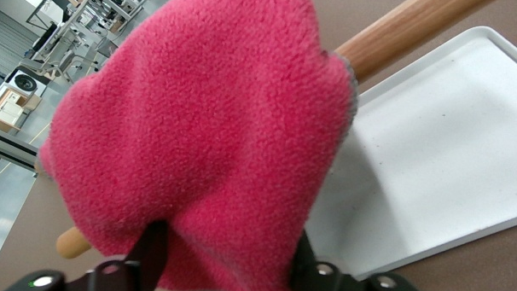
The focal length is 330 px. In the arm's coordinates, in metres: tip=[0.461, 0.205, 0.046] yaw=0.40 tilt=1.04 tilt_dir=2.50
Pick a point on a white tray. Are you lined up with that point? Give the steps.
White tray: pixel (421, 183)
Going straight down, the gripper lands at: (225, 236)
Gap right in the image ≈ 0.084 m
Gap up in the image ≈ 0.021 m
Image right, in the arm's axes = (cos(yaw), sin(yaw)) = (cos(0.40), sin(0.40)) = (0.921, 0.389)
Image up, in the arm's axes = (-sin(yaw), cos(yaw)) = (-0.389, 0.921)
Move = gap right · image right + gap up · image up = 0.084 · (0.921, 0.389) + 0.021 · (-0.389, 0.921) = (0.069, 0.052) m
Target = tip + move = (0.461, 0.205) + (0.069, 0.052) = (0.530, 0.257) m
Distance to move = √(0.069² + 0.052²) = 0.086 m
Lined up (within 0.02 m)? 0.086 ≥ 0.02, so no
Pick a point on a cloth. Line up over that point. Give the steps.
Cloth: pixel (223, 132)
Going straight down, the gripper lands at: (225, 236)
Gap right in the image ≈ 0.048 m
Gap up in the image ≈ 0.009 m
Image right, in the arm's axes = (cos(yaw), sin(yaw)) = (cos(0.40), sin(0.40)) = (0.921, 0.389)
Image up, in the arm's axes = (-sin(yaw), cos(yaw)) = (-0.389, 0.921)
Move = gap right · image right + gap up · image up = 0.048 · (0.921, 0.389) + 0.009 · (-0.389, 0.921) = (0.041, 0.027) m
Target = tip + move = (0.461, 0.205) + (0.041, 0.027) = (0.502, 0.232) m
Distance to move = √(0.041² + 0.027²) = 0.049 m
Lined up before the move (within 0.02 m)? 0.049 ≥ 0.02, so no
